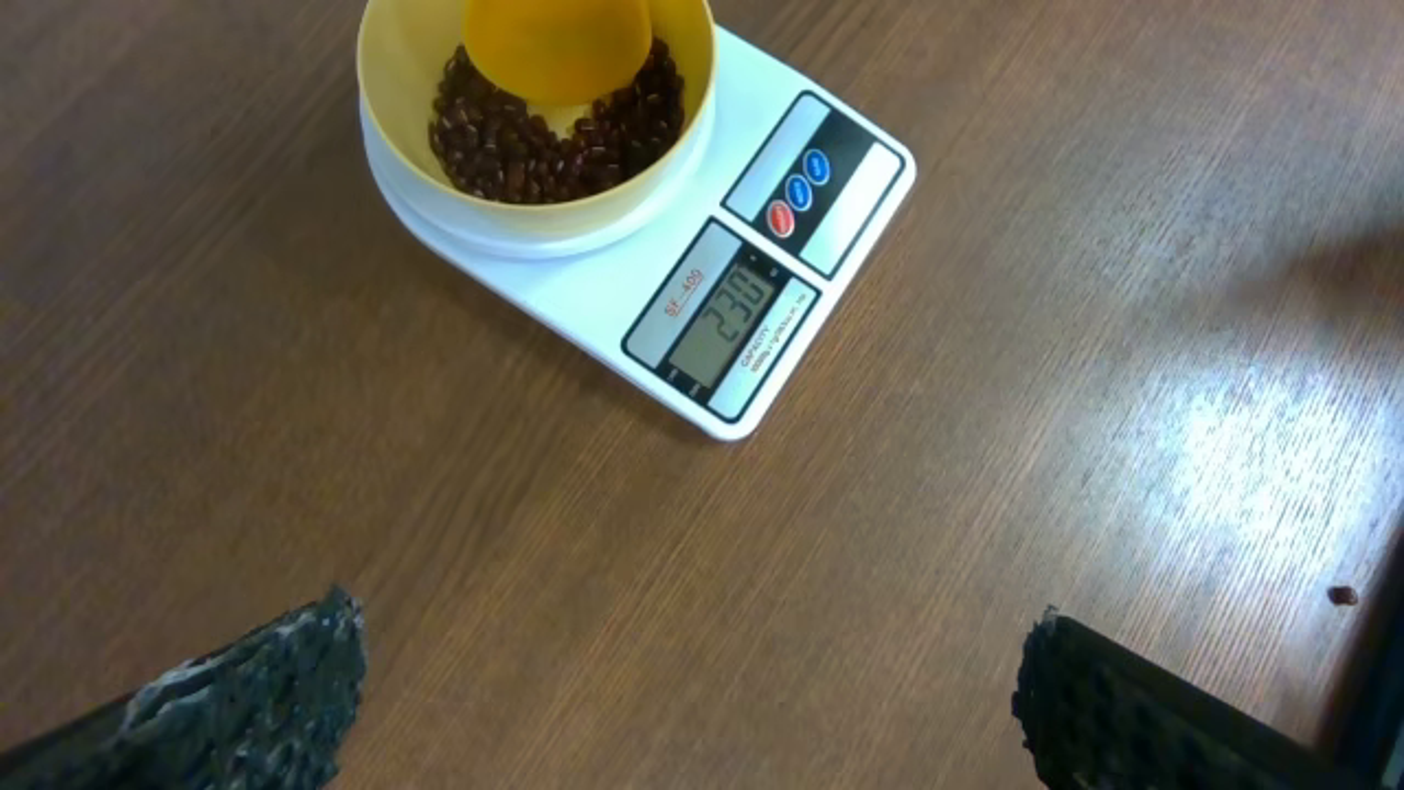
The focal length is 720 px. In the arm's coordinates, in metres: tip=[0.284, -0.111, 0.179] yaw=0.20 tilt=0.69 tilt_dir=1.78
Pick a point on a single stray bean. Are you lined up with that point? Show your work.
Single stray bean: at (1341, 593)
Where the gripper would land if it went straight down: (701, 596)
Error right in the picture ≈ 0.263 m
Error up in the picture ≈ 0.004 m
Picture right, in the arm's axes = (cos(yaw), sin(yaw)) = (cos(0.20), sin(0.20)) = (0.980, 0.199)
Picture up, in the arm's axes = (-sin(yaw), cos(yaw)) = (-0.199, 0.980)
Move = error right · picture right + error up · picture up = 0.263 · (0.980, 0.199) + 0.004 · (-0.199, 0.980) = (0.257, 0.056) m
Target = tip + move = (0.284, -0.111) + (0.257, 0.056) = (0.541, -0.055) m
Length of the move = √(0.257² + 0.056²) = 0.263 m
Lined up (within 0.02 m)? 0.263 ≥ 0.02, so no
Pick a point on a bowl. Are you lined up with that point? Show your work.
Bowl: at (406, 132)
Where the gripper would land if it went straight down: (701, 596)
Error right in the picture ≈ -0.109 m
Error up in the picture ≈ 0.163 m
Picture right, in the arm's axes = (cos(yaw), sin(yaw)) = (cos(0.20), sin(0.20)) = (0.980, 0.199)
Picture up, in the arm's axes = (-sin(yaw), cos(yaw)) = (-0.199, 0.980)
Move = error right · picture right + error up · picture up = -0.109 · (0.980, 0.199) + 0.163 · (-0.199, 0.980) = (-0.139, 0.138) m
Target = tip + move = (0.284, -0.111) + (-0.139, 0.138) = (0.145, 0.027) m
Length of the move = √((-0.139)² + 0.138²) = 0.196 m
Lined up (within 0.02 m)? 0.196 ≥ 0.02, so no
